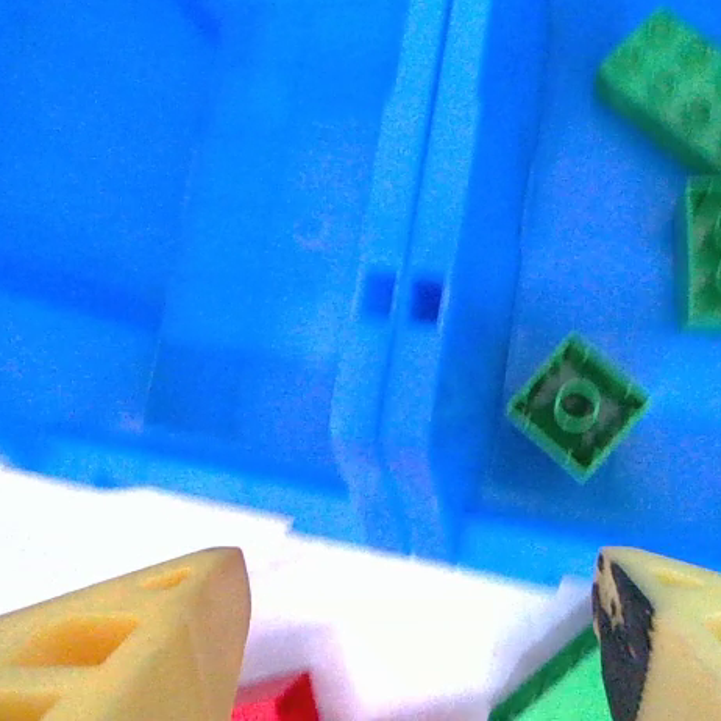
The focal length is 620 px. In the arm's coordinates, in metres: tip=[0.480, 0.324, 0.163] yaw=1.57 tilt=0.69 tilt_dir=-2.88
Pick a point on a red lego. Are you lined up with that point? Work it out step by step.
Red lego: at (278, 693)
Where the gripper would land if lowered vertically: (482, 530)
Gap right in the image ~ -0.077 m
Gap up in the image ~ -0.060 m
Image right, in the arm's axes = (cos(yaw), sin(yaw)) = (cos(1.57), sin(1.57)) = (0.001, 1.000)
Image up, in the arm's axes = (-sin(yaw), cos(yaw)) = (-1.000, 0.001)
Move = gap right * image right + gap up * image up = -0.077 * (0.001, 1.000) + (-0.060) * (-1.000, 0.001) = (0.060, -0.077) m
Goal = tip + move = (0.480, 0.324) + (0.060, -0.077) = (0.540, 0.247) m
Distance to move = sqrt(0.060**2 + (-0.077)**2) = 0.098 m
Lined up (within 0.02 m)? 0.098 >= 0.02, so no
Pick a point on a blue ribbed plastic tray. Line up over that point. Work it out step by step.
Blue ribbed plastic tray: at (264, 228)
Where the gripper would land if lowered vertically: (482, 530)
Gap right in the image ~ -0.096 m
Gap up in the image ~ 0.122 m
Image right, in the arm's axes = (cos(yaw), sin(yaw)) = (cos(1.57), sin(1.57)) = (0.001, 1.000)
Image up, in the arm's axes = (-sin(yaw), cos(yaw)) = (-1.000, 0.001)
Move = gap right * image right + gap up * image up = -0.096 * (0.001, 1.000) + 0.122 * (-1.000, 0.001) = (-0.122, -0.096) m
Goal = tip + move = (0.480, 0.324) + (-0.122, -0.096) = (0.358, 0.228) m
Distance to move = sqrt((-0.122)**2 + (-0.096)**2) = 0.155 m
Lined up to begin with (within 0.02 m)? 0.155 >= 0.02, so no
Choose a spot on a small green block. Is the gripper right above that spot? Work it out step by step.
Small green block: at (576, 408)
Where the gripper would land if lowered vertically: (482, 530)
Gap right in the image ~ 0.029 m
Gap up in the image ~ 0.036 m
Image right, in the arm's axes = (cos(yaw), sin(yaw)) = (cos(1.57), sin(1.57)) = (0.001, 1.000)
Image up, in the arm's axes = (-sin(yaw), cos(yaw)) = (-1.000, 0.001)
Move = gap right * image right + gap up * image up = 0.029 * (0.001, 1.000) + 0.036 * (-1.000, 0.001) = (-0.036, 0.029) m
Goal = tip + move = (0.480, 0.324) + (-0.036, 0.029) = (0.444, 0.353) m
Distance to move = sqrt((-0.036)**2 + 0.029**2) = 0.046 m
Lined up (within 0.02 m)? 0.046 >= 0.02, so no
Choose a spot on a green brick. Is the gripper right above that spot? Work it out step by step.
Green brick: at (715, 113)
Where the gripper would land if lowered vertically: (482, 530)
Gap right in the image ~ 0.083 m
Gap up in the image ~ 0.138 m
Image right, in the arm's axes = (cos(yaw), sin(yaw)) = (cos(1.57), sin(1.57)) = (0.001, 1.000)
Image up, in the arm's axes = (-sin(yaw), cos(yaw)) = (-1.000, 0.001)
Move = gap right * image right + gap up * image up = 0.083 * (0.001, 1.000) + 0.138 * (-1.000, 0.001) = (-0.138, 0.083) m
Goal = tip + move = (0.480, 0.324) + (-0.138, 0.083) = (0.342, 0.407) m
Distance to move = sqrt((-0.138)**2 + 0.083**2) = 0.161 m
Lined up (within 0.02 m)? 0.161 >= 0.02, so no
